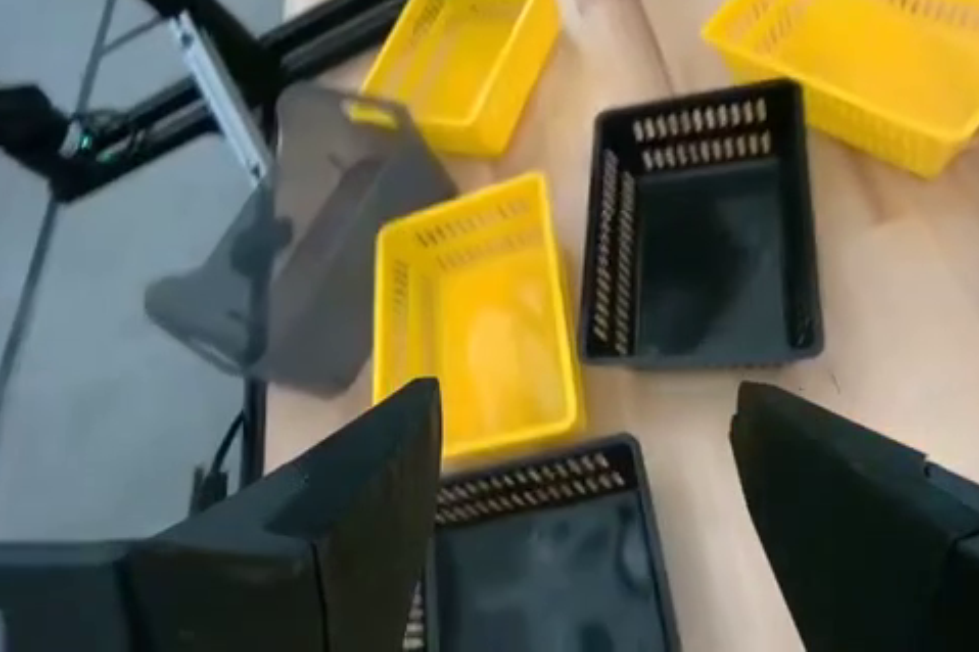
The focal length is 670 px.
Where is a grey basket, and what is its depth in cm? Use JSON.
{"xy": [272, 276], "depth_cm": 52.2}
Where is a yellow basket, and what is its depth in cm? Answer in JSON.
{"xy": [467, 50], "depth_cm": 53.5}
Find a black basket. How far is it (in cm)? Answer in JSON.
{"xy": [697, 260], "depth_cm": 38.2}
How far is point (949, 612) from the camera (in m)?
0.060
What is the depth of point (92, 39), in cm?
277.9
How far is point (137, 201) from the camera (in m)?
2.184
